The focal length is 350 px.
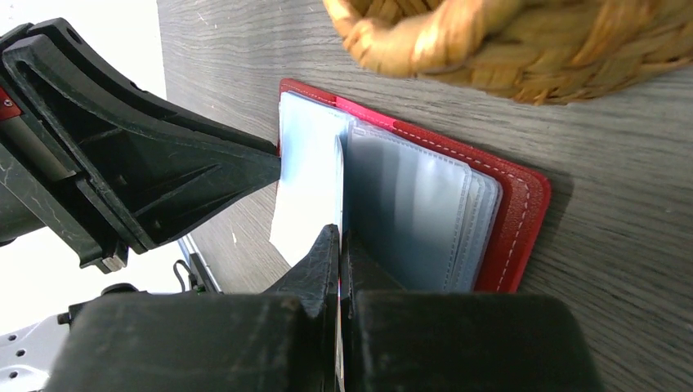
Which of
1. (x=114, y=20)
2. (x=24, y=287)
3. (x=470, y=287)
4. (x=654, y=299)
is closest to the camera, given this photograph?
(x=654, y=299)

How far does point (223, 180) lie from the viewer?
193mm

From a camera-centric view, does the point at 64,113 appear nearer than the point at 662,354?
No

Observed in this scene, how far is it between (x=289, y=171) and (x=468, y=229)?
4.74 inches

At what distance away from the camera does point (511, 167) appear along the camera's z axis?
94 mm

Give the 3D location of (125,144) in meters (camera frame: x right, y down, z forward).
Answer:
(-0.100, -0.024, 0.157)

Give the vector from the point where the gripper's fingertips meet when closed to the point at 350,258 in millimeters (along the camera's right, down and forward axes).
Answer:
(4, 2, -43)

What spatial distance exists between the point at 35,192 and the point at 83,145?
0.025 metres

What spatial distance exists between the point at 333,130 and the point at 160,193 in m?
0.094

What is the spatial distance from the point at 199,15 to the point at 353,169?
27.7 centimetres

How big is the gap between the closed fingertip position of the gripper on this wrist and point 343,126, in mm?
47

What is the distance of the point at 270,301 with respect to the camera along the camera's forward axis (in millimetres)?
34

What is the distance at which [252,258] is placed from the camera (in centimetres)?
30.4

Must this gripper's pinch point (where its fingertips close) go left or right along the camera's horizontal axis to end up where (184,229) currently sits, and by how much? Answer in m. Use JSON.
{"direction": "left", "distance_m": 0.084}

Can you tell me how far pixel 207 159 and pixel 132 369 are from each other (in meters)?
0.165

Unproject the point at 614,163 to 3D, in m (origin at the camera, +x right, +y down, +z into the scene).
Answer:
(0.059, -0.007, 0.077)

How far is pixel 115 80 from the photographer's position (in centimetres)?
16.8

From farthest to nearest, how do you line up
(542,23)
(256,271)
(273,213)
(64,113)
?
(256,271) > (273,213) > (64,113) > (542,23)

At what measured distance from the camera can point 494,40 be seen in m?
0.036

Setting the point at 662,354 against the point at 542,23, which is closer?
the point at 542,23

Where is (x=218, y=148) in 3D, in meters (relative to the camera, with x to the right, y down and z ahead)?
(-0.066, -0.025, 0.180)

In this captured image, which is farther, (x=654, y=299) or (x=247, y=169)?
(x=247, y=169)

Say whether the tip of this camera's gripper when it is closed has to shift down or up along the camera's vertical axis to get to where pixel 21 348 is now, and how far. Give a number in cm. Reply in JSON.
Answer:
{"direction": "down", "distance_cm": 12.6}

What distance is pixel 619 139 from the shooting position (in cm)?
7.6

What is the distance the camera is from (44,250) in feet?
1.937

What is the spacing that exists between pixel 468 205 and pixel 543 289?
30 millimetres

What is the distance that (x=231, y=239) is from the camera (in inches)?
13.82
